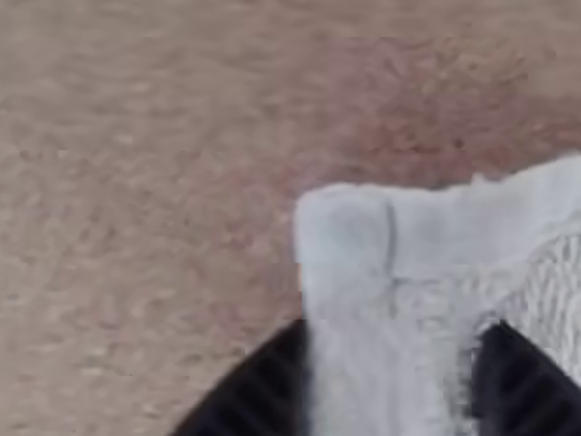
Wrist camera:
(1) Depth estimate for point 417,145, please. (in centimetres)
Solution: 11.6 centimetres
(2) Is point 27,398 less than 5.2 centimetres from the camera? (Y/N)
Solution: N
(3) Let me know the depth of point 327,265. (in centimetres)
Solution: 12.0 centimetres
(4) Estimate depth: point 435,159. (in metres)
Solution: 0.116 metres
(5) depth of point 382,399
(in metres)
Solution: 0.130 metres
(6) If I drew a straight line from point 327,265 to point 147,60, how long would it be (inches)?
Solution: 1.3 inches
